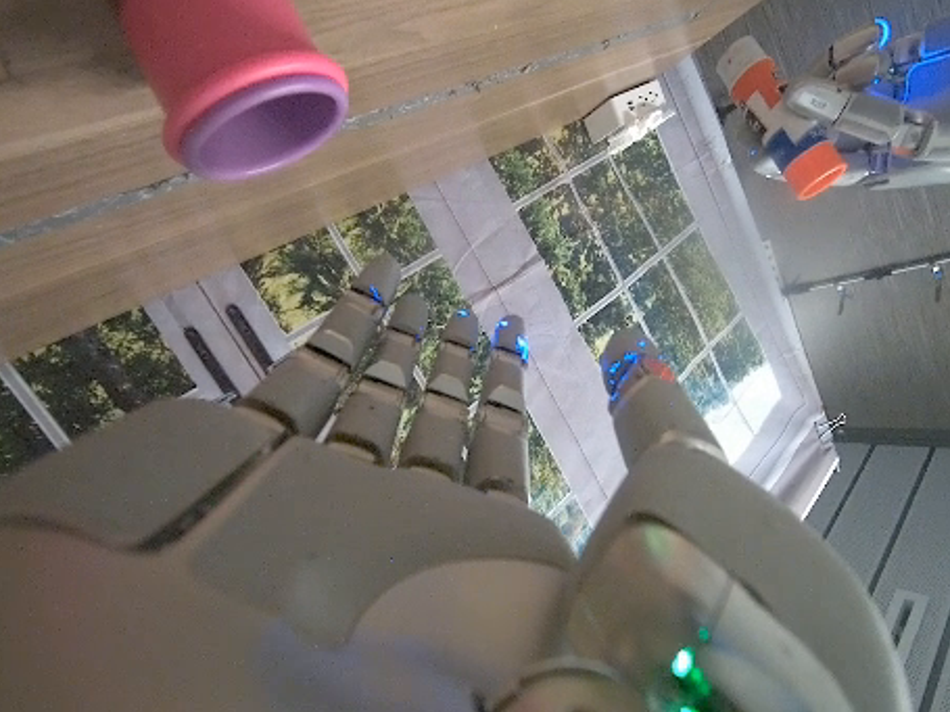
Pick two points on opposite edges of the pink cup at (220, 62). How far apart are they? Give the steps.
True span ~ 5.3 cm
Edges: (152, 88), (304, 31)
Span in pixels = sqrt((304 - 152)**2 + (88 - 31)**2) = 162 px
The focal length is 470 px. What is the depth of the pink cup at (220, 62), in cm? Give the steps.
Distance = focal length * true span / span in pixels = 470 * 5.3 / 162 = 15.4 cm
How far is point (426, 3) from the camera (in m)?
0.249
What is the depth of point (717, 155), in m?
0.913
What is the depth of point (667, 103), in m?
0.887
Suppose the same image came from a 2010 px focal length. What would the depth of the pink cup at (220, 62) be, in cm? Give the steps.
Distance = focal length * true span / span in pixels = 2010 * 5.3 / 162 = 65.8 cm
